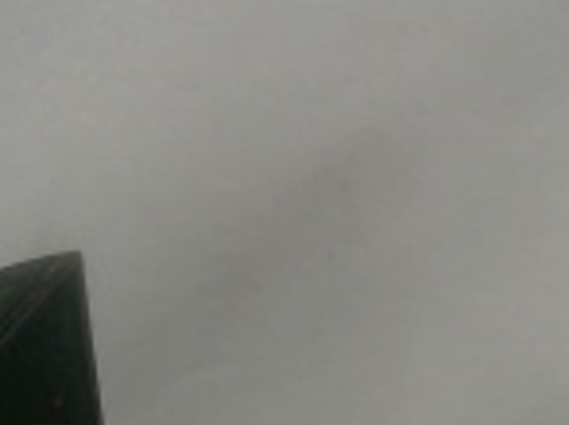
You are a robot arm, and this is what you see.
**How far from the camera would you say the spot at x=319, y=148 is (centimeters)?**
20.5

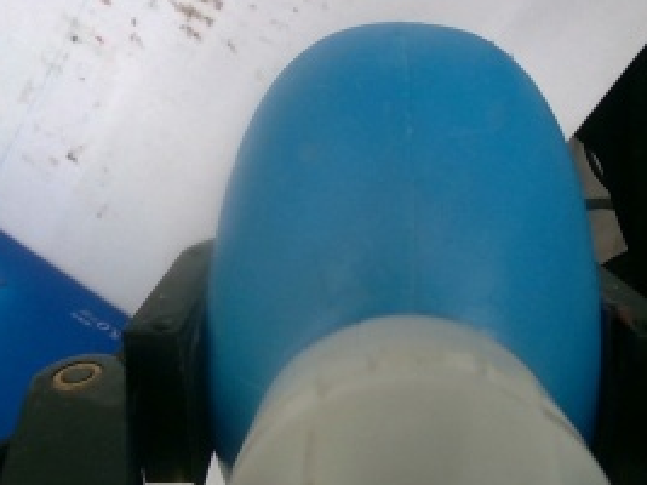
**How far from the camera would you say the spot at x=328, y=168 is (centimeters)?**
7.8

